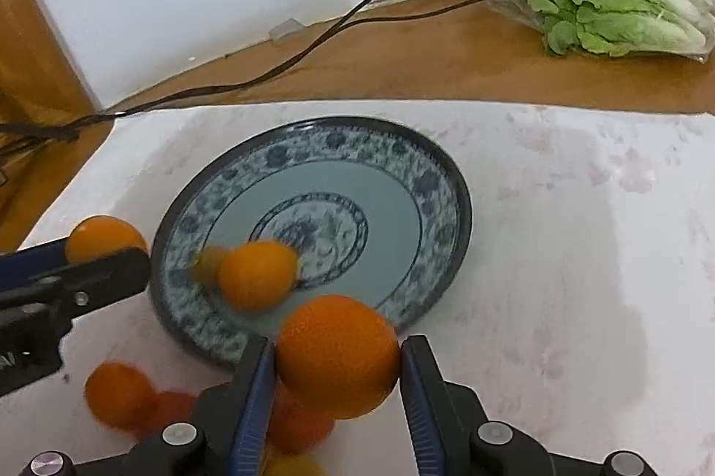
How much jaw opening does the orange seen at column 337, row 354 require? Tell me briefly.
34 millimetres wide.
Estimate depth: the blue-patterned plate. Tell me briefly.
Around 249 millimetres.
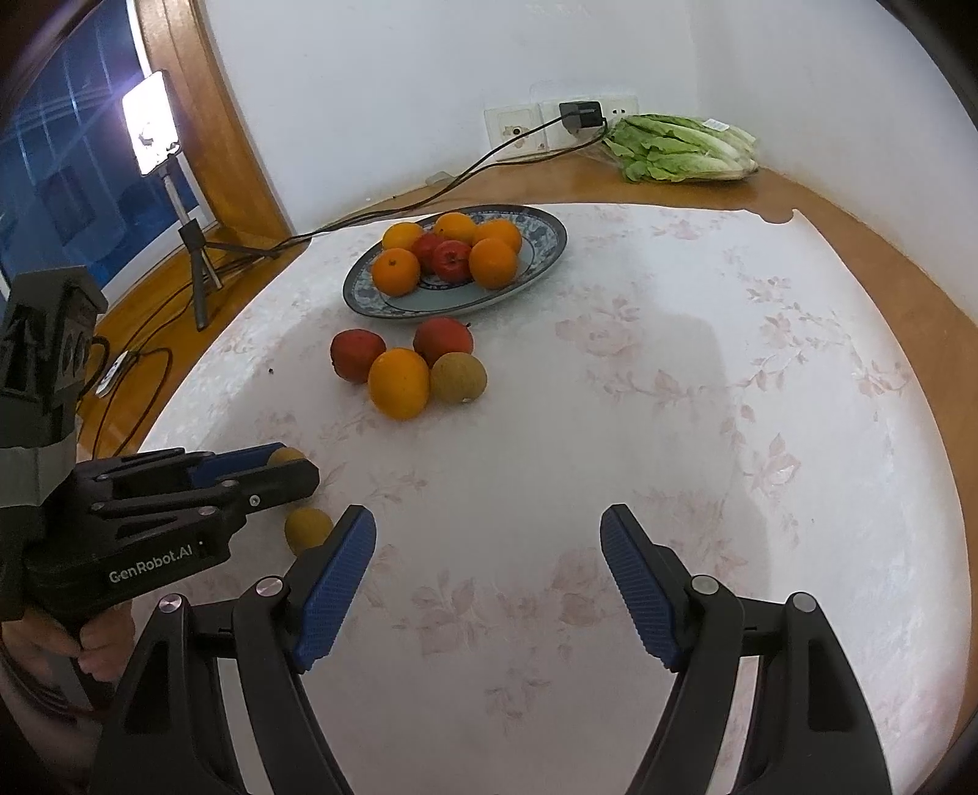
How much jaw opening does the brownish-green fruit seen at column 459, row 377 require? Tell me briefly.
27 millimetres wide.
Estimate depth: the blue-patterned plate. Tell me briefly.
Around 270 millimetres.
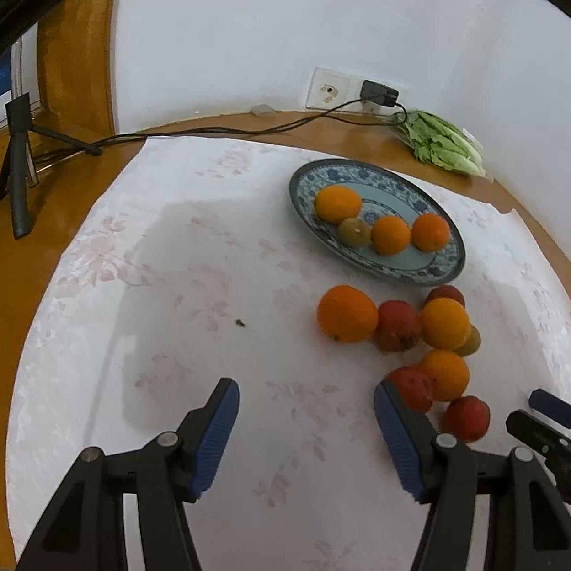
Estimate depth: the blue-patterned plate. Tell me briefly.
Around 278 millimetres.
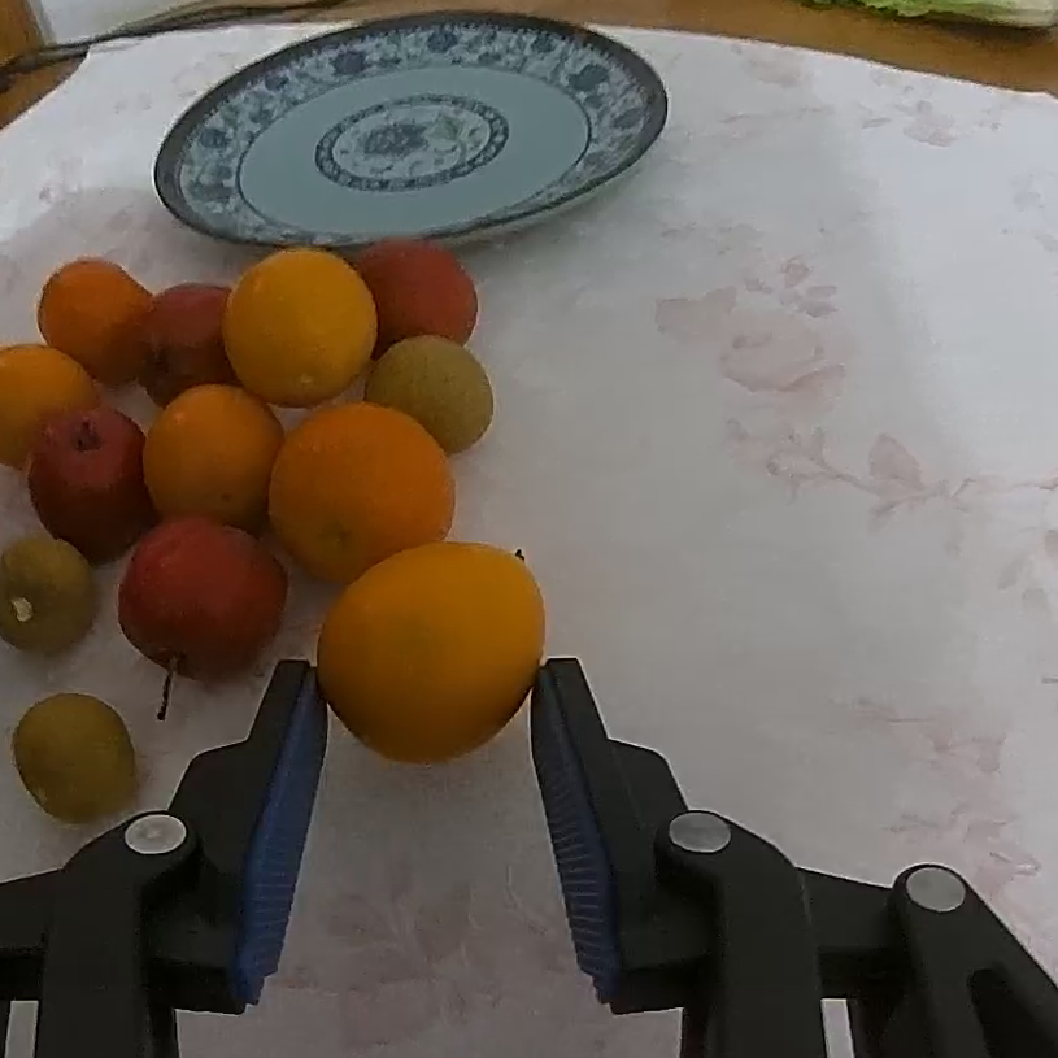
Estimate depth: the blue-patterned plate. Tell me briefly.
Around 264 millimetres.
